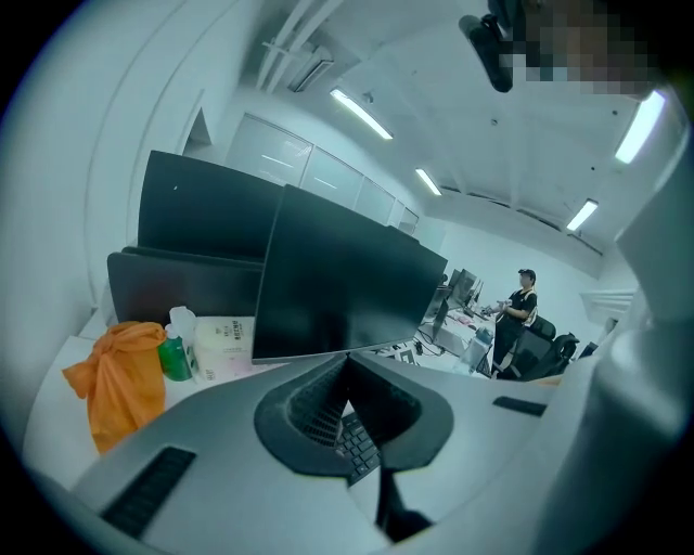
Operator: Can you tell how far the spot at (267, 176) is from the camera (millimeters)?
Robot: 2115 millimeters.
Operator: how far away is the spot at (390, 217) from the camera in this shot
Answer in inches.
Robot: 159.4 inches.
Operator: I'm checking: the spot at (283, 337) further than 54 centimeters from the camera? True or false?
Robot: False.
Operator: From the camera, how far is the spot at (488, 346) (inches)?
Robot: 19.5 inches.
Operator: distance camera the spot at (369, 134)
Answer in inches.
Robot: 107.2 inches.
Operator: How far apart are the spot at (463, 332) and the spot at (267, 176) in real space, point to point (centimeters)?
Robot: 306.7 centimeters.
